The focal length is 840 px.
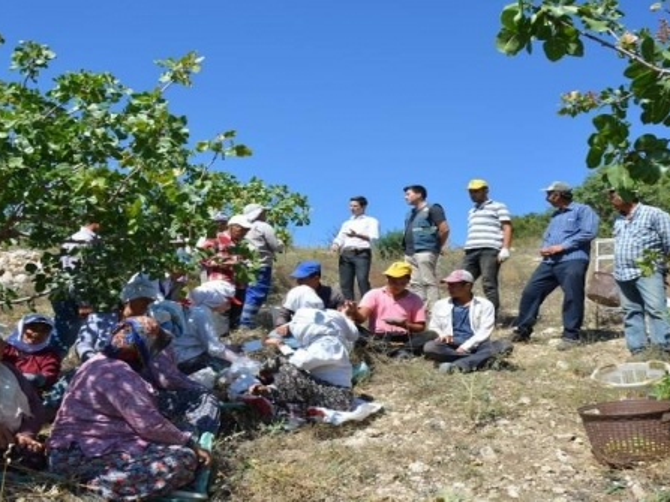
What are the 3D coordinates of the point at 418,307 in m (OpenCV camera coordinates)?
(0.71, 0.48, 7.03)

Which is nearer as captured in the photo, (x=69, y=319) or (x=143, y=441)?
(x=143, y=441)

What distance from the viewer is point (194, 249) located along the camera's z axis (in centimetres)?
445

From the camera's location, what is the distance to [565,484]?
4.21m

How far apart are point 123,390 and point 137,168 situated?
1.07 meters

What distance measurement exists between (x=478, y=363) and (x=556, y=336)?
153 cm

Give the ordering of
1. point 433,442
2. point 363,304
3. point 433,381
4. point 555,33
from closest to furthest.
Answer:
1. point 555,33
2. point 433,442
3. point 433,381
4. point 363,304

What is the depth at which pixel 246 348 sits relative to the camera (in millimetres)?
6271

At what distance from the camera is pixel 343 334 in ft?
19.6

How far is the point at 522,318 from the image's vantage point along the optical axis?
23.6ft

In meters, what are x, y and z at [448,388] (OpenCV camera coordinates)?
(0.79, 0.95, 5.78)

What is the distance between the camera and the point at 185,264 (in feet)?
14.7

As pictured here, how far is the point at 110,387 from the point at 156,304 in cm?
151

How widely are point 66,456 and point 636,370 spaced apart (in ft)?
11.0

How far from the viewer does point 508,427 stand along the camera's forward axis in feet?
16.7

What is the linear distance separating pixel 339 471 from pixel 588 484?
4.24 feet

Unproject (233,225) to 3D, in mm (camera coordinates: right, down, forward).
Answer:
(-879, -220, 7336)

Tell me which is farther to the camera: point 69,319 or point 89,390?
point 69,319

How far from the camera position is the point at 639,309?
6113 mm

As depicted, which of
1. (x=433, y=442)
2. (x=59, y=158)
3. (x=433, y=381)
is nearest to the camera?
(x=59, y=158)

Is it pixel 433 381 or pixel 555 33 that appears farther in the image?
pixel 433 381

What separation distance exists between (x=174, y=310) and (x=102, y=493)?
1.76m

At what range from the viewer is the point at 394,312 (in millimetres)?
6987
